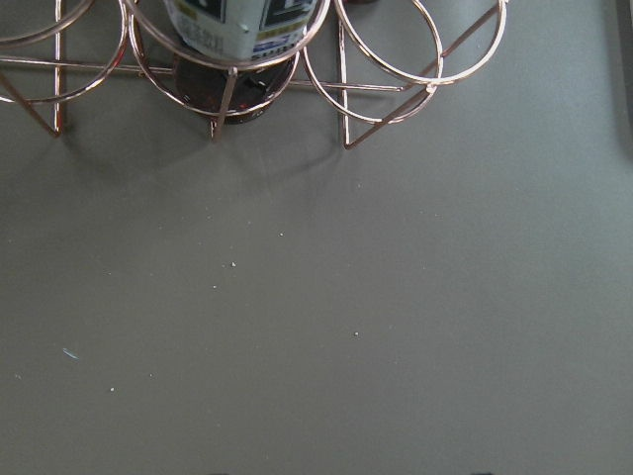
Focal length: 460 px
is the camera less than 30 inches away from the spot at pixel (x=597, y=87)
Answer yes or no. yes
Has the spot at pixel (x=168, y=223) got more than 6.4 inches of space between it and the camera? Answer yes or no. yes
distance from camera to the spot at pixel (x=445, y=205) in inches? 13.5
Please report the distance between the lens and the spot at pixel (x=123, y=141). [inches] 11.2
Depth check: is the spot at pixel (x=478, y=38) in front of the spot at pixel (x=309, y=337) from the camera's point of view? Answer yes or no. no
